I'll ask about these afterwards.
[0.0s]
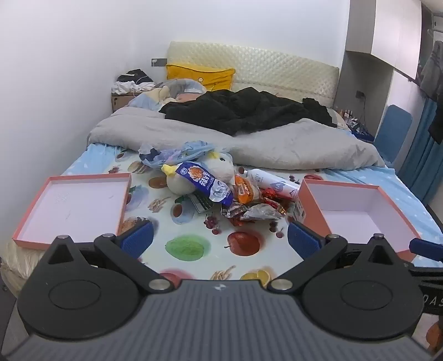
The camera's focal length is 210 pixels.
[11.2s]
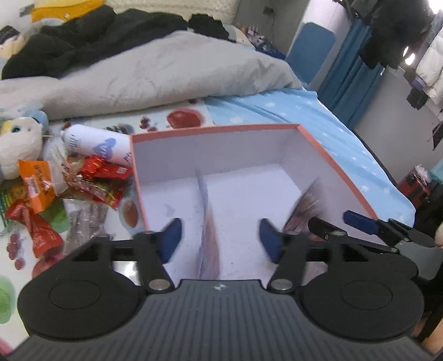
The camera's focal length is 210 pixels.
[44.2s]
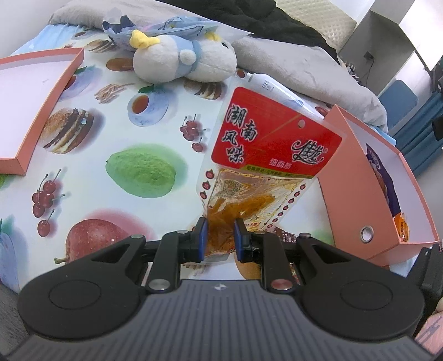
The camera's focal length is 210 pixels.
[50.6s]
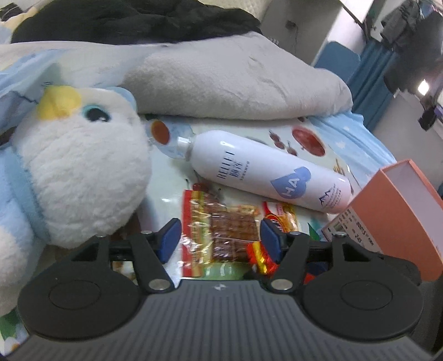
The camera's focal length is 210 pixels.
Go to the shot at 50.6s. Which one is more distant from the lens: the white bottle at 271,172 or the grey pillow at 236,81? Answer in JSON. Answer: {"estimate": "grey pillow"}
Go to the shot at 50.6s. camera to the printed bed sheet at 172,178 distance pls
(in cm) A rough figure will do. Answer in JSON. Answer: {"estimate_cm": 23}
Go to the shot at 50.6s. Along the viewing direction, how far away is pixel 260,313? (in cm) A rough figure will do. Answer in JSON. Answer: {"estimate_cm": 5}
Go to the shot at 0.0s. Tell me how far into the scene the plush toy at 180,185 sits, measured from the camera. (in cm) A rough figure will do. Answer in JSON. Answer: {"estimate_cm": 60}
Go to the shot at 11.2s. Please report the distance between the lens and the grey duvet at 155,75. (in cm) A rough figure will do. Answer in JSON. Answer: {"estimate_cm": 47}
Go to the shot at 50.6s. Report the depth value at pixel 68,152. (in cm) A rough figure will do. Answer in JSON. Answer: {"estimate_cm": 9}
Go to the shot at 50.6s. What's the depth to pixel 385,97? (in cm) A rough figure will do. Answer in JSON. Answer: {"estimate_cm": 157}
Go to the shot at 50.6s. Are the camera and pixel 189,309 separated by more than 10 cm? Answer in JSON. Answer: {"estimate": false}
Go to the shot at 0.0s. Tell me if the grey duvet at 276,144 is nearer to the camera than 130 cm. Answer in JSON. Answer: {"estimate": true}
